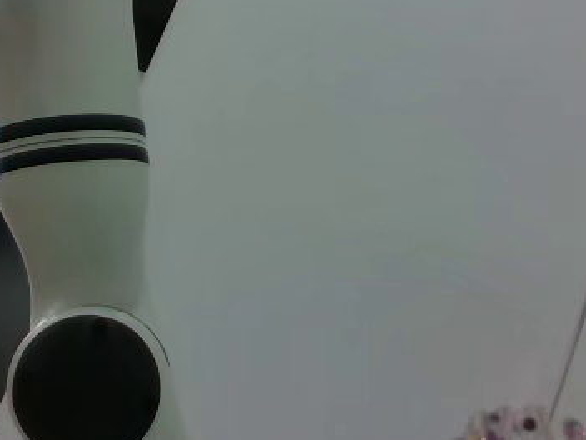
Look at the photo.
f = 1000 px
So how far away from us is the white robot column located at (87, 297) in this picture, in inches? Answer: That's 17.2 inches.
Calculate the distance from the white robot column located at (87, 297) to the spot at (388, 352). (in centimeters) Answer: I get 36.7 centimeters.
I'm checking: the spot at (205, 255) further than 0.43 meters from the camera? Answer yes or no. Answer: yes
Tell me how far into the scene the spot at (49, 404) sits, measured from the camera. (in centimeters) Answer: The depth is 41.2 centimeters.
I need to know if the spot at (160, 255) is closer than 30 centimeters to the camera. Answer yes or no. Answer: no
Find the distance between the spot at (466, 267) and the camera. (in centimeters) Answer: Its depth is about 77.5 centimeters.
